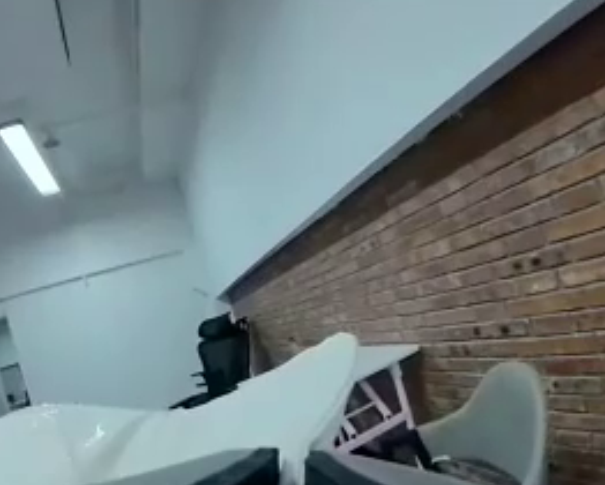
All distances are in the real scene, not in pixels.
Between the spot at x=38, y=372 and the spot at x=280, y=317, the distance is 3.05 metres.
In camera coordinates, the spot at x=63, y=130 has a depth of 2.87 metres.
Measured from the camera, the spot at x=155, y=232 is 4.24 metres away.
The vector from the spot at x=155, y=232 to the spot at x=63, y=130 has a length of 1.72 metres.
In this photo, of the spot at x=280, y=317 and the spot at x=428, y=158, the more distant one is the spot at x=280, y=317.
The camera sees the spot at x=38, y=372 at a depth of 3.23 metres.
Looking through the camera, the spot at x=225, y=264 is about 3.35 metres away.
